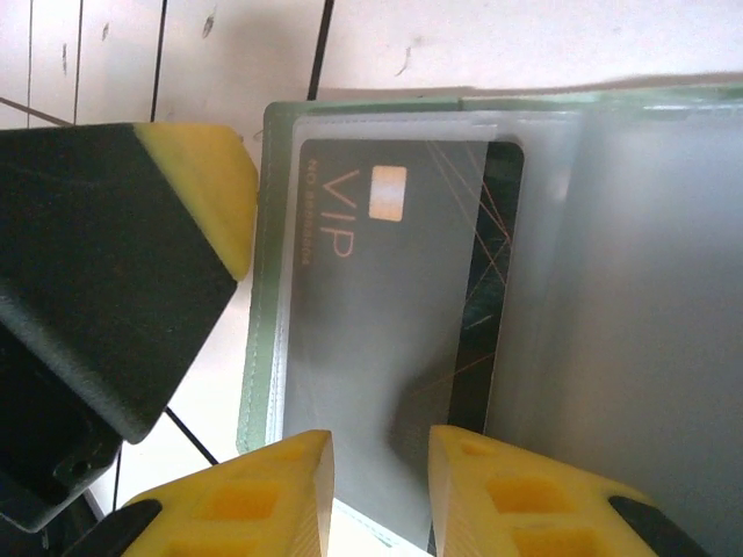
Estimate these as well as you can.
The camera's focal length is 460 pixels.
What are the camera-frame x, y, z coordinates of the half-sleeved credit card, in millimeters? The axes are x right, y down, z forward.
(24, -1, 91)
